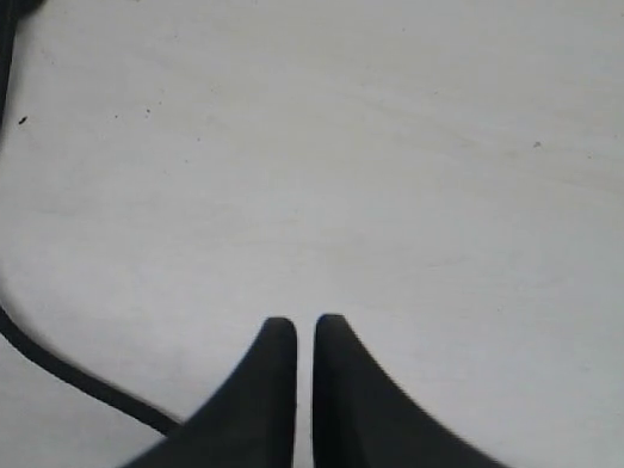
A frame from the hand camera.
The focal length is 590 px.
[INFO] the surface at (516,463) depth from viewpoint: 26.9 cm.
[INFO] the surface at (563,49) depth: 34.0 cm.
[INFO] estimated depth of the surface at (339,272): 28.8 cm.
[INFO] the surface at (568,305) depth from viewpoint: 29.4 cm.
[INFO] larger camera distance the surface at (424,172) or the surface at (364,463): The surface at (424,172).
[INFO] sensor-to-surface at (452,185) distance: 30.7 cm.
